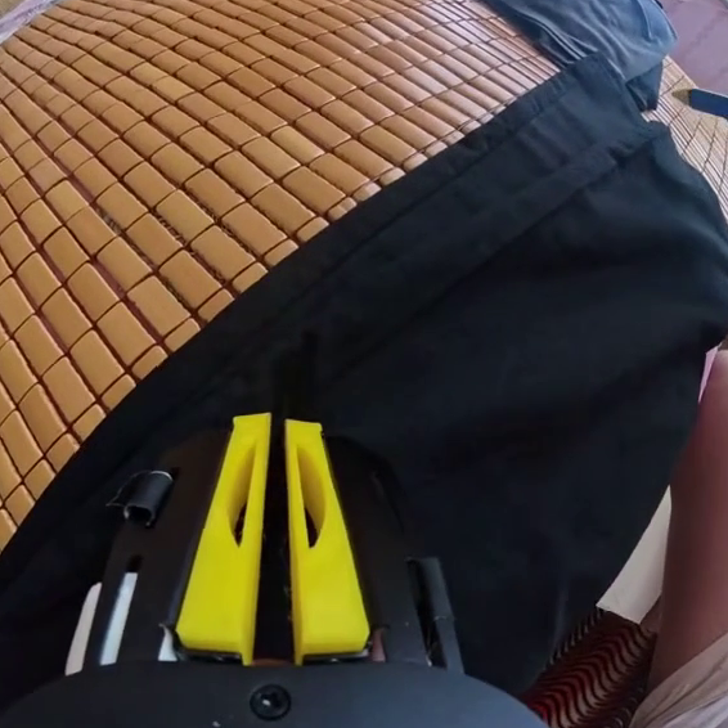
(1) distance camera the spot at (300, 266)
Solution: 20.8 centimeters.
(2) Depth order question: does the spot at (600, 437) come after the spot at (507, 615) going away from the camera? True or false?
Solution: True.
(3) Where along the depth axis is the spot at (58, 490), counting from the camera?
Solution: 14.9 centimeters.
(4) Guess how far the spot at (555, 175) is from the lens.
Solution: 26.2 centimeters.
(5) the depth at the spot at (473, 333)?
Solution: 20.8 centimeters.
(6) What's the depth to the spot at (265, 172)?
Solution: 22.7 centimeters.
